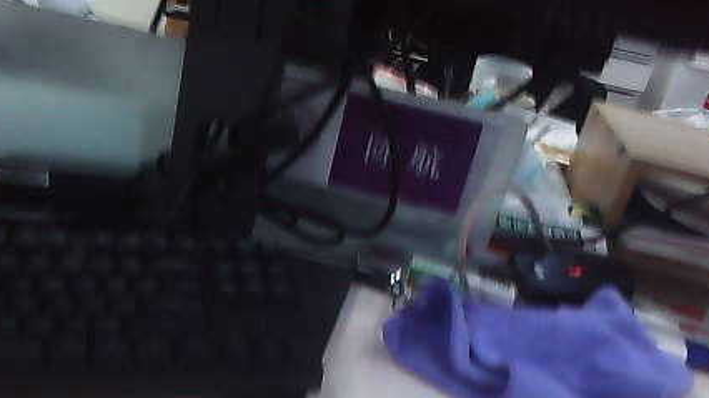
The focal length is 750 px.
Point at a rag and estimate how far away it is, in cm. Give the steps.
Pixel: (528, 362)
Edge pixels: (386, 321), (691, 384)
Size in pixels = √((691 − 386)² + (384 − 321)²) = 311 px
Actual size ≈ 22.7 cm
Distance from the camera = focal length × actual size ÷ size in pixels = 750 × 22.7 ÷ 311 = 54.7 cm
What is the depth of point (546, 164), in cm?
75.1
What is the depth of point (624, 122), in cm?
78.2
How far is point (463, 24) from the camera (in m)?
0.68
